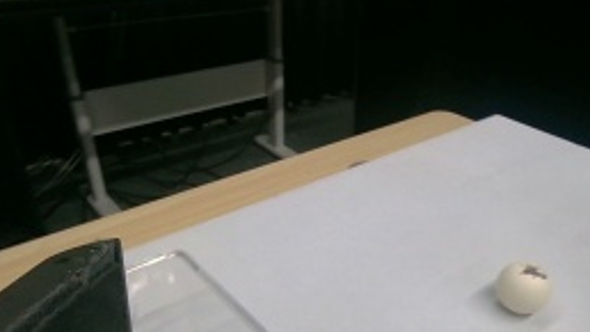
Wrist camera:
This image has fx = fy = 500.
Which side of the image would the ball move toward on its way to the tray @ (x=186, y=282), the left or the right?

Left

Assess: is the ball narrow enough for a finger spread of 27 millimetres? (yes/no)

No

